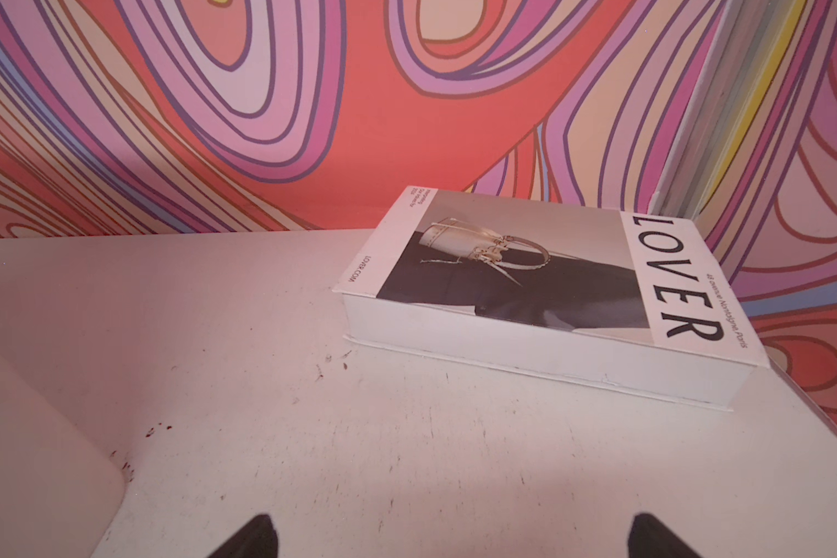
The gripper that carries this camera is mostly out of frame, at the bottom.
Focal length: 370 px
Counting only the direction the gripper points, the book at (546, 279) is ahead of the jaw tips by 0.187 metres.
